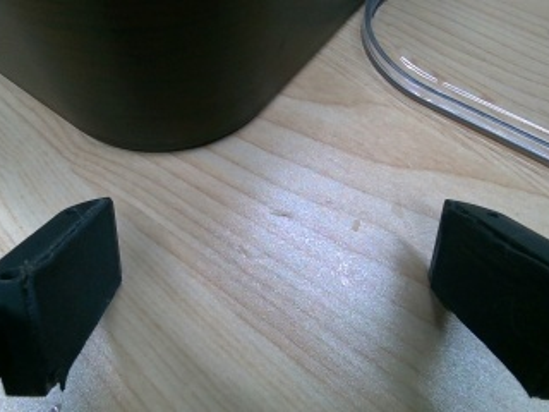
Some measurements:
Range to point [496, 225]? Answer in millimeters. approx. 79mm
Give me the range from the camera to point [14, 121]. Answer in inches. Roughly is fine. approx. 5in
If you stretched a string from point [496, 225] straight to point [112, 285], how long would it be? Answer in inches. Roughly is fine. approx. 3in
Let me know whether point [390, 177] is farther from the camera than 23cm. no
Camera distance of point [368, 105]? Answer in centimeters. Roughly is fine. approx. 13cm
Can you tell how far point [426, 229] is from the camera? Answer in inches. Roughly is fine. approx. 4in
